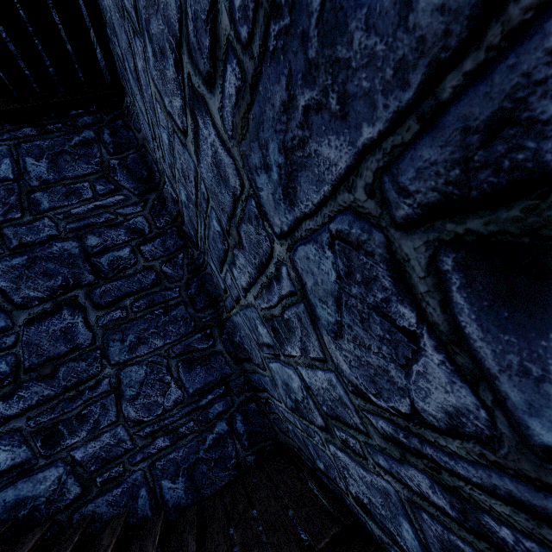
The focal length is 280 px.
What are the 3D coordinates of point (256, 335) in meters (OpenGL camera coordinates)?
(-0.21, -0.63, -2.92)

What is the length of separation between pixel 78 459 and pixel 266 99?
15.0ft

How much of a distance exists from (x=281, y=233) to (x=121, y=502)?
4.24 meters

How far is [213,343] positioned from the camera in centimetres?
423

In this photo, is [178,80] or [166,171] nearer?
[178,80]

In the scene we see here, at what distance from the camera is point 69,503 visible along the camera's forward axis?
3.37 m

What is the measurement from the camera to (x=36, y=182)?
4.15m

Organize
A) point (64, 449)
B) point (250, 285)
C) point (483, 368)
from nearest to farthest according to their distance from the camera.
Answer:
point (483, 368) → point (250, 285) → point (64, 449)

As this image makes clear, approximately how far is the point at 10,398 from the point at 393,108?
496 cm

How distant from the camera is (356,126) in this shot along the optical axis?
713mm

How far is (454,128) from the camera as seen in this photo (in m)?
0.52

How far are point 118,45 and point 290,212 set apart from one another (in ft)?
11.8

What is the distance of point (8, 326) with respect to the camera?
3631mm

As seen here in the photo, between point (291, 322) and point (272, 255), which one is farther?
point (291, 322)

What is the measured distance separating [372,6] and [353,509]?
3068 millimetres

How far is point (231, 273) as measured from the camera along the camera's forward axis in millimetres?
2768

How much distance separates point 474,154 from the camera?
51cm

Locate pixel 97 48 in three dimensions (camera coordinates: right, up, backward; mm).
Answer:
(-3024, 3841, -4664)

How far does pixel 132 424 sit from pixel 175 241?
2.68 meters

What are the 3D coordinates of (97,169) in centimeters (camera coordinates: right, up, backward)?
(-287, 171, -443)

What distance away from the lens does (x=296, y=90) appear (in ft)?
2.82

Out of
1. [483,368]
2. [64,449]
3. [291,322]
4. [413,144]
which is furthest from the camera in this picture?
[64,449]

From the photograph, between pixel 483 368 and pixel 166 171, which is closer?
pixel 483 368
